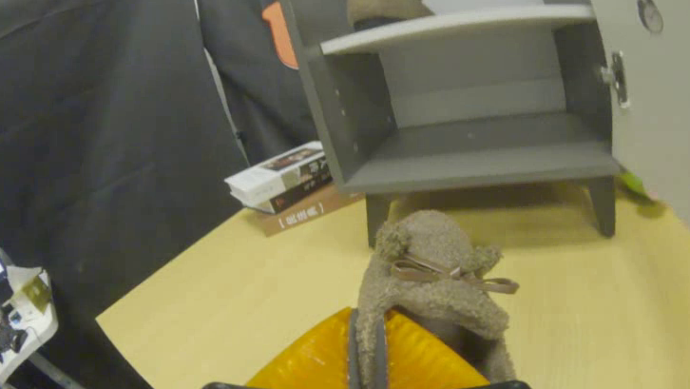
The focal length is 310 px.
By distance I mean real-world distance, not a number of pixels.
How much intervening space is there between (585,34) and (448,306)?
42.0 centimetres

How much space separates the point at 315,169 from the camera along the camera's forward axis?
60.9cm

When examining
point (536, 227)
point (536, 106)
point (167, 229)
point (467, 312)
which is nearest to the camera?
point (467, 312)

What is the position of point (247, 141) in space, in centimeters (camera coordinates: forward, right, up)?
(102.9, -34.5, 21.3)

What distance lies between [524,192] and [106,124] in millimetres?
1088

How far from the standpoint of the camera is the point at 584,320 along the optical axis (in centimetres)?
20.5

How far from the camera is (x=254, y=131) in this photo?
100.0 centimetres

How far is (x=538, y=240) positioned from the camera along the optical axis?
0.347m

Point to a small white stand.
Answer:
(21, 318)

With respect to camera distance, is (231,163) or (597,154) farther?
(231,163)

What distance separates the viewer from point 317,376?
0.086 metres

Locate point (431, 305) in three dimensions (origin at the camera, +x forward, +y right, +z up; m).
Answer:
(0.125, 0.038, -0.058)

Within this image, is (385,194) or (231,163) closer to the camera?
(385,194)

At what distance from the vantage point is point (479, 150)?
0.381 metres

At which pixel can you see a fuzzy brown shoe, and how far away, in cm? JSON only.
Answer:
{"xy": [434, 275], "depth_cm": 13.6}

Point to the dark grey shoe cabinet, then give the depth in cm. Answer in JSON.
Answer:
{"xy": [449, 156], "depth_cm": 39.1}

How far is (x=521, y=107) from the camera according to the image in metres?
0.490

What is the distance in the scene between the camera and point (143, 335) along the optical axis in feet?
1.183

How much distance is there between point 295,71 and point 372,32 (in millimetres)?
590

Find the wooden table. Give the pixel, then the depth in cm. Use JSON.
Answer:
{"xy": [220, 308], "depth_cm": 40.0}

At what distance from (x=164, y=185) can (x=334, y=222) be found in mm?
631
